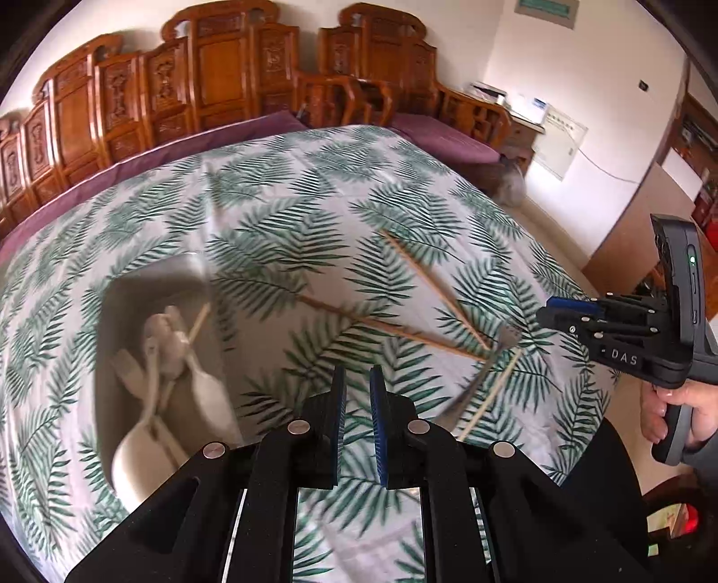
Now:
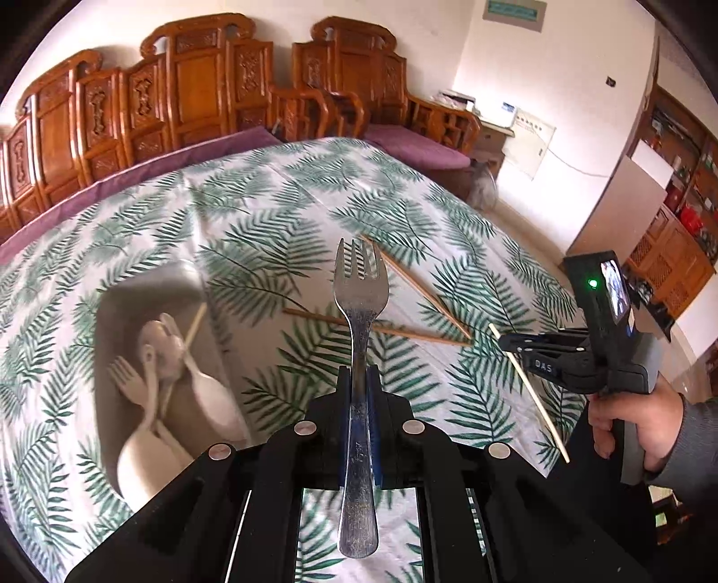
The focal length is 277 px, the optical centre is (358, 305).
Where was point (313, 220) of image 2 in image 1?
[331, 212]
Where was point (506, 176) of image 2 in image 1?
[535, 174]
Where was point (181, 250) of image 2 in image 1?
[193, 239]
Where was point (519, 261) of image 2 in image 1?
[545, 267]
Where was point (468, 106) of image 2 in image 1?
[499, 100]
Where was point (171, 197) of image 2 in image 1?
[187, 182]
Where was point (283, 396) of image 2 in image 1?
[285, 400]
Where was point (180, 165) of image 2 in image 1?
[201, 148]
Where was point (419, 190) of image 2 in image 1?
[445, 185]
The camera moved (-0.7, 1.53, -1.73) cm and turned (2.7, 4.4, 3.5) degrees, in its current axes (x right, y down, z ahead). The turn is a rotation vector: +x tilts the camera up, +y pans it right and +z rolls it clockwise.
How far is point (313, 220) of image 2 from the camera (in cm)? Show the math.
In image 1: (331, 212)
Lens distortion: small
With the camera's turn undone = (331, 212) rotated by (-2.7, -4.4, -3.5) degrees = (305, 228)
Disparity in x = 305 - 313 = -8 px, too small to triangulate
Estimated depth: about 39.4 cm
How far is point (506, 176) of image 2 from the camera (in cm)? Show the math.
In image 1: (535, 174)
Lens distortion: too large to triangulate
Estimated depth: about 153.2 cm
